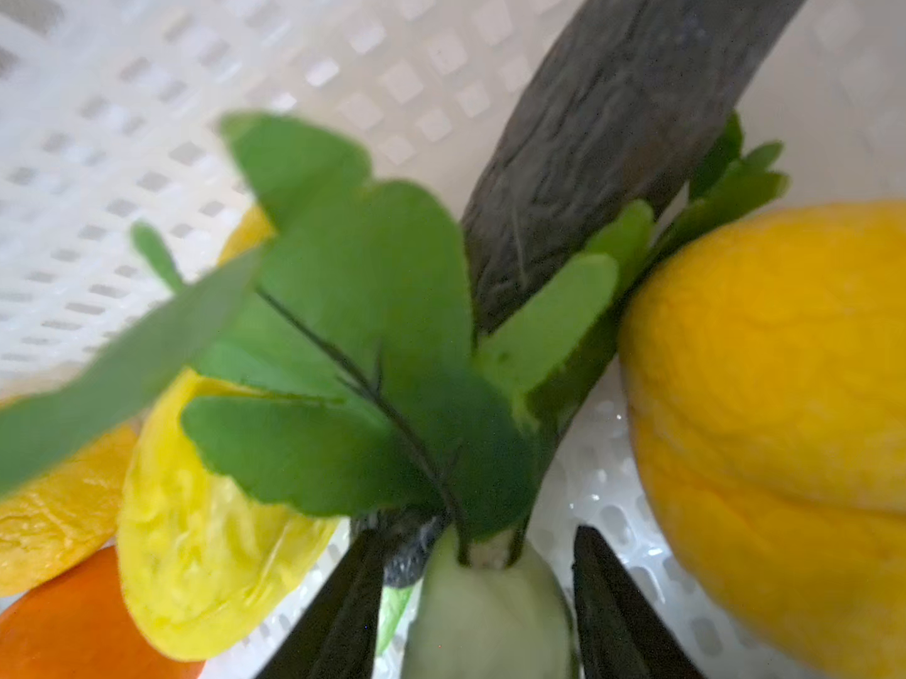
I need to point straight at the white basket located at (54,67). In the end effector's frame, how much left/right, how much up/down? 7.0 centimetres left; 9.0 centimetres up
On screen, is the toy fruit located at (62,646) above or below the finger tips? below
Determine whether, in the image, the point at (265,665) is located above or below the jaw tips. below
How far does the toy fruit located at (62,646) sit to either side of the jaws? 11.3 centimetres left
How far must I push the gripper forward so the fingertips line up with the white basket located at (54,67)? 1.9 centimetres
